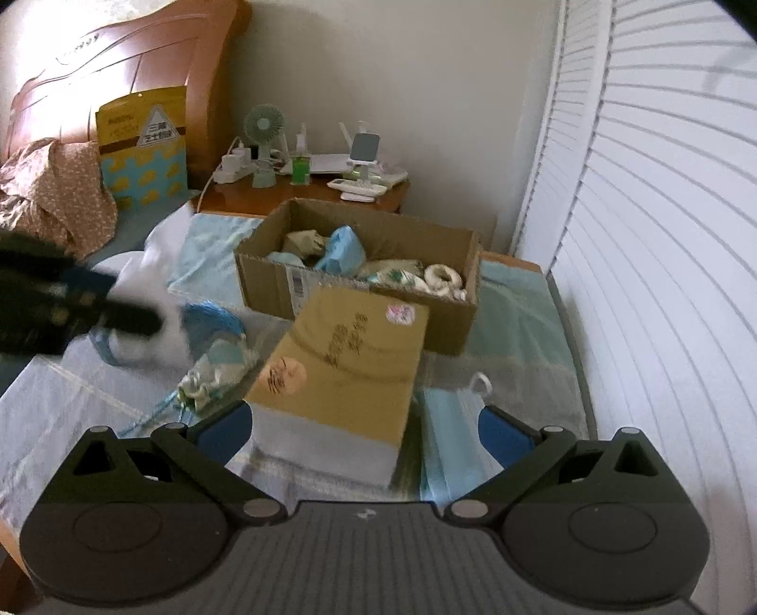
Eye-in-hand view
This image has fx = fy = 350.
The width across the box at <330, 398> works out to 3.6 inches.
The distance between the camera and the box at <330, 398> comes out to 7.9 inches.
